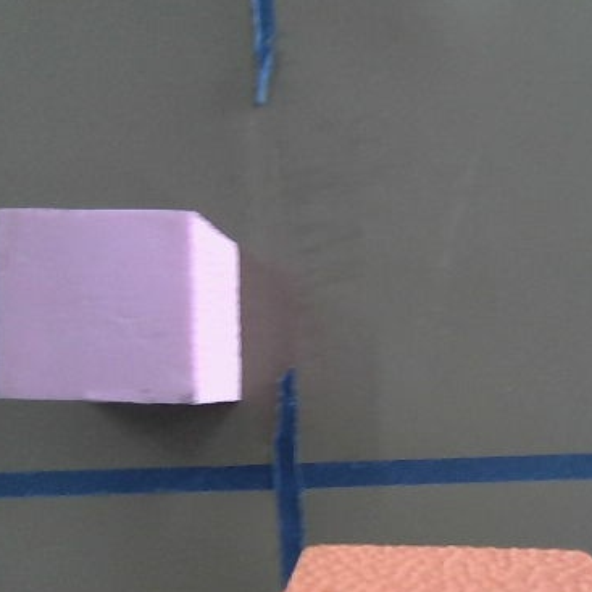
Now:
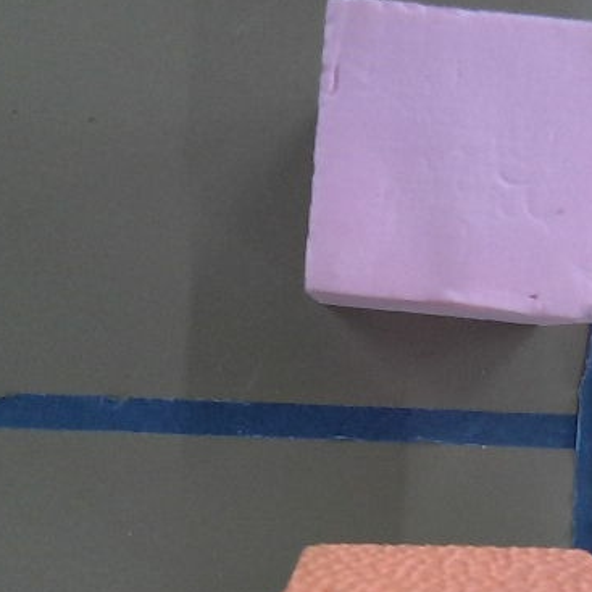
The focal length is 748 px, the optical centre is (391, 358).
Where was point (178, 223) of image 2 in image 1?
hidden
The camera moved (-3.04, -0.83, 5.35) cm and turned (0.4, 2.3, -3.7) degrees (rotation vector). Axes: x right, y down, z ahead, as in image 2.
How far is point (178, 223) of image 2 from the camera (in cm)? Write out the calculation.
Match in image 1: hidden, so can't triangulate
Depth by eye ≈ 20.0 cm
